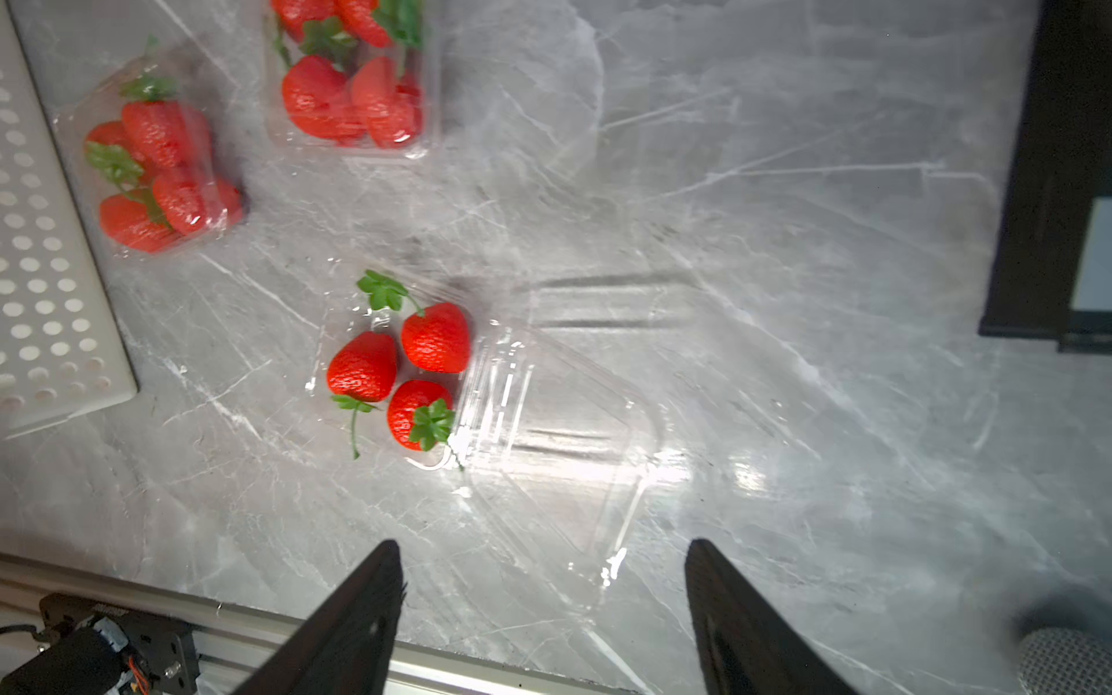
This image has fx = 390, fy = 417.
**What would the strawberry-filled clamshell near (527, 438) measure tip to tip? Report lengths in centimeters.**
23.5cm

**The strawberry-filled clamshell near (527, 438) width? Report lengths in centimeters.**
13.1cm

